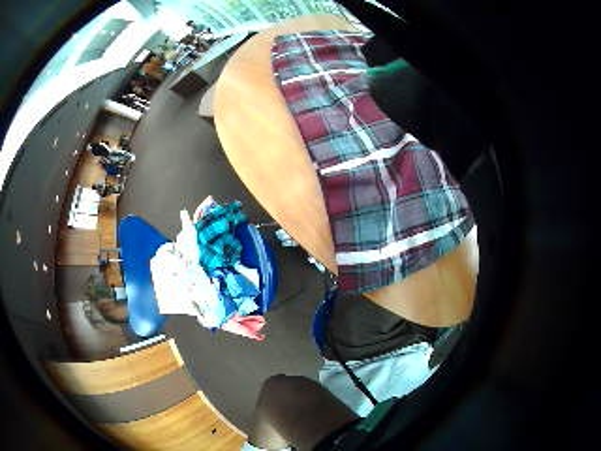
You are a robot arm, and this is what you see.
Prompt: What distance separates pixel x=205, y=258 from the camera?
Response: 19.5 inches

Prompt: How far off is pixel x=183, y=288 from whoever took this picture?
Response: 18.6 inches

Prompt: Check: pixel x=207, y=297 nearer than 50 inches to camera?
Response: yes

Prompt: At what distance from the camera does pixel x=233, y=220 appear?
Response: 20.2 inches

